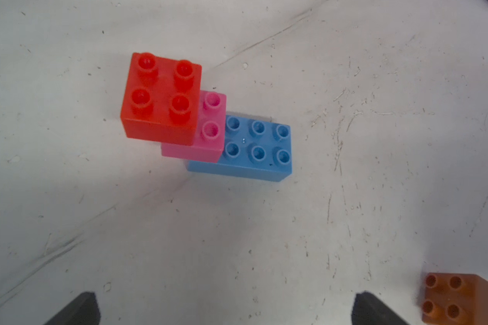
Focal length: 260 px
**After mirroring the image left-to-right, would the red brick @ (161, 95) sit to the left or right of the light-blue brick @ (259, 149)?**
right

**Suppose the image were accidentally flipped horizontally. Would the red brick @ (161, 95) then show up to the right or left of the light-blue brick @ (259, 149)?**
right

